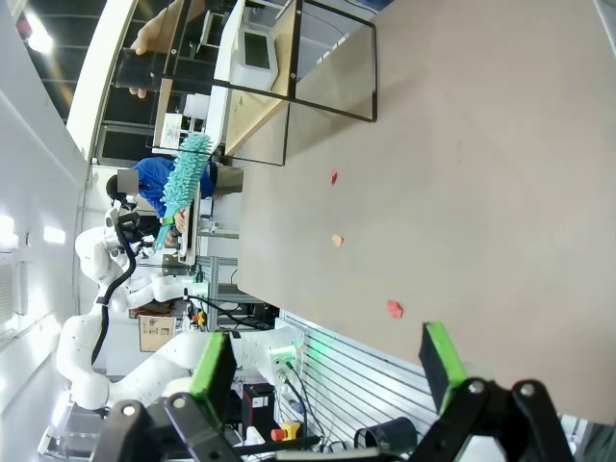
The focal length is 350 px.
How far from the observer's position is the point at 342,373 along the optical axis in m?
0.839

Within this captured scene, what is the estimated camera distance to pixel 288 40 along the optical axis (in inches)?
19.46

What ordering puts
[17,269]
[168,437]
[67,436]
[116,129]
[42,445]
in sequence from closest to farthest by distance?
[168,437]
[42,445]
[17,269]
[67,436]
[116,129]

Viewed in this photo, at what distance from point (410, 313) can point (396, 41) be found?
430 millimetres

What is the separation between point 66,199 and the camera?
12.642 ft

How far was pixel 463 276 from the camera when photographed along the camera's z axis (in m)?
0.376

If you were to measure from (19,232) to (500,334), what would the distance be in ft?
12.075

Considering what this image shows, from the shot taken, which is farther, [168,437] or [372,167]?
[372,167]

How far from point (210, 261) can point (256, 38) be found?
212.7cm

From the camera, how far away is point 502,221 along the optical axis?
13.01 inches

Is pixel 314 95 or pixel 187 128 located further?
pixel 187 128

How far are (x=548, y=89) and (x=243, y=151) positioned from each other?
3.787 feet

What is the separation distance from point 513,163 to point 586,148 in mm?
89

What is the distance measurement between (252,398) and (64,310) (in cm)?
364.0

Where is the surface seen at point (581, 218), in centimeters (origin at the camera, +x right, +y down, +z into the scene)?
(24.9, -1.8, 24.7)

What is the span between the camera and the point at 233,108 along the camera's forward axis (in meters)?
0.796

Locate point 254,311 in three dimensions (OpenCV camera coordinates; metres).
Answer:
(-0.441, 0.601, 2.763)

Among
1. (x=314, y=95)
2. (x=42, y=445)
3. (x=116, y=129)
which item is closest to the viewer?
(x=42, y=445)

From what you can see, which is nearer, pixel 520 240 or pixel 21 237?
pixel 520 240

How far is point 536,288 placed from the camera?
0.287 metres

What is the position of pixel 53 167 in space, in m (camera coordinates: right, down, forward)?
(-2.982, -0.815, 3.218)

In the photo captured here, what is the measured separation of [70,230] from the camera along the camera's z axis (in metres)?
4.165

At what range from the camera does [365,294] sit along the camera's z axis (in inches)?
21.56
